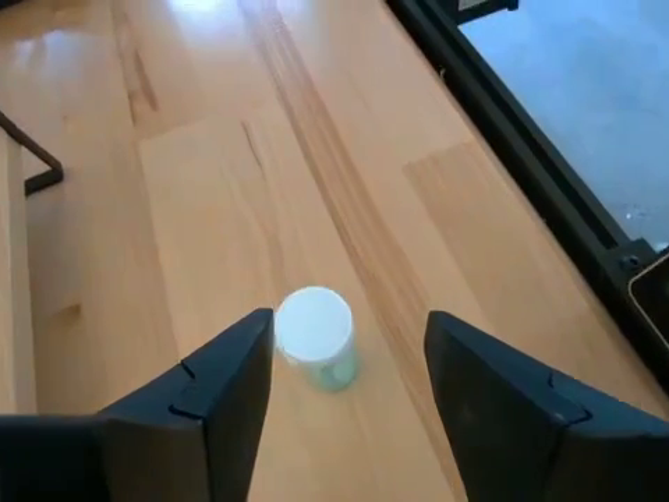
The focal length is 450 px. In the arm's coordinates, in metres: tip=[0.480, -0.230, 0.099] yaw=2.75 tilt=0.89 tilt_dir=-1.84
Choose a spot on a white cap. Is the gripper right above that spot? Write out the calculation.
White cap: pixel (314, 315)
Where the gripper would land: (368, 415)
Offset right in the image ≈ -0.014 m
Offset up in the image ≈ 0.021 m
Image right, in the arm's axes = (cos(yaw), sin(yaw)) = (cos(2.75), sin(2.75)) = (-0.924, 0.382)
Image up, in the arm's axes = (-sin(yaw), cos(yaw)) = (-0.382, -0.924)
Move = offset right × image right + offset up × image up = -0.014 × (-0.924, 0.382) + 0.021 × (-0.382, -0.924) = (0.005, -0.025) m
New position = tip + move = (0.480, -0.230) + (0.005, -0.025) = (0.485, -0.255) m
Length of the move = √(0.005² + (-0.025)²) = 0.025 m
Lined up (within 0.02 m)? 0.025 ≥ 0.02, so no
